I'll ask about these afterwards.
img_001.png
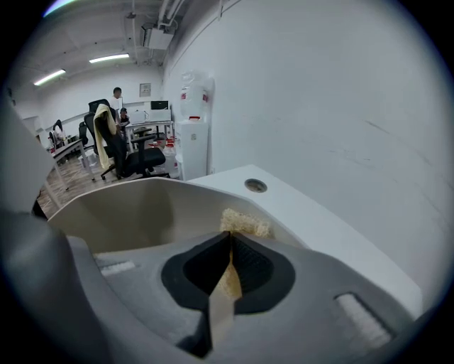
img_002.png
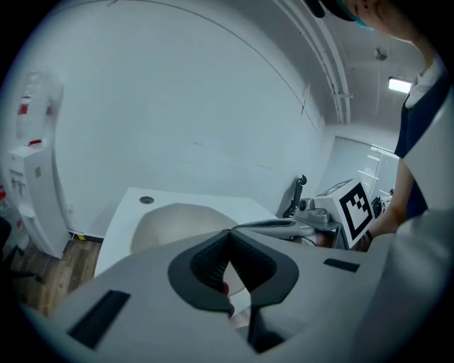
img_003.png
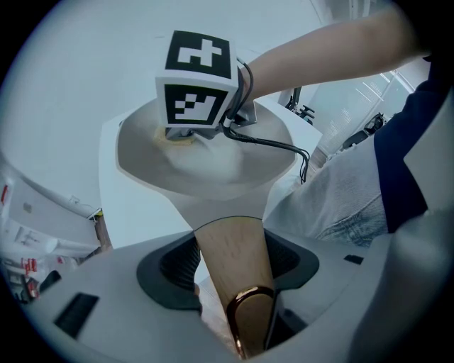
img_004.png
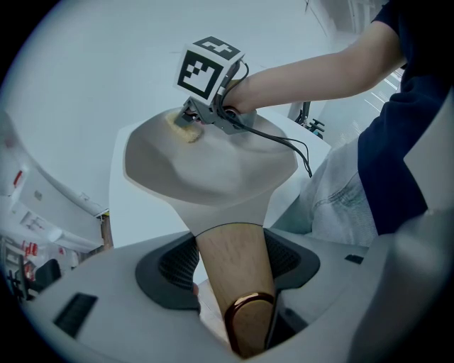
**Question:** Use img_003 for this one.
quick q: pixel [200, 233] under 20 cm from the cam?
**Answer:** Yes.

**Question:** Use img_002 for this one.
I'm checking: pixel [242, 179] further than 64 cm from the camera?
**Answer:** Yes.

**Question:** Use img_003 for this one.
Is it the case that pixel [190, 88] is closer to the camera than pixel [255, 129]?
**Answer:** Yes.

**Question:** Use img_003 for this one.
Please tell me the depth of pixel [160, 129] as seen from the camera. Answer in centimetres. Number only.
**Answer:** 20.4

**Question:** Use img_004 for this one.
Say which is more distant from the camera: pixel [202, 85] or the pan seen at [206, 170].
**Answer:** pan seen at [206, 170]

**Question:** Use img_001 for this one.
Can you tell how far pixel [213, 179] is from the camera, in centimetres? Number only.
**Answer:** 32.7

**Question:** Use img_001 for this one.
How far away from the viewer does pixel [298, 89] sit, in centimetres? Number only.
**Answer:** 39.9

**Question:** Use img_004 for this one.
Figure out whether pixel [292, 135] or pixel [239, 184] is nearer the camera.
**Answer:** pixel [239, 184]

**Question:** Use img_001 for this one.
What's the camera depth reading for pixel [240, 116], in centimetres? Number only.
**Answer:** 74.8

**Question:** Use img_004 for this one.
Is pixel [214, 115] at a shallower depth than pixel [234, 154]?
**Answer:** Yes.

